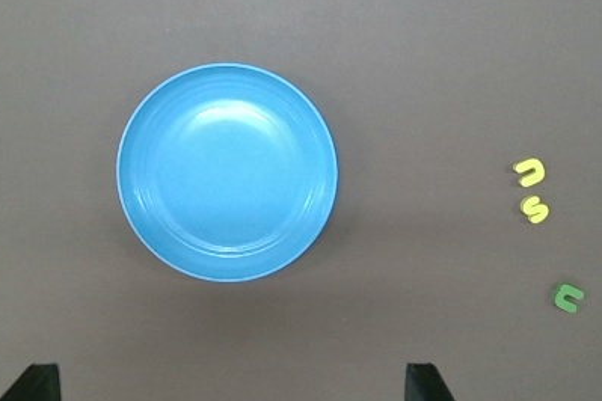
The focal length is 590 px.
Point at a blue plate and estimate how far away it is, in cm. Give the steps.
Position in the image: (228, 160)
Opposite edges: (149, 94), (304, 249)
Apparent size = √((304 - 149)² + (249 - 94)²) = 219 px
True size ≈ 19.7 cm
Depth = focal length · true size / apparent size = 590 · 19.7 / 219 = 53.1 cm
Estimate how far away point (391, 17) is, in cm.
53.1
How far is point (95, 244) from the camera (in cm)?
55.6
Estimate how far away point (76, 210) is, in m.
0.55
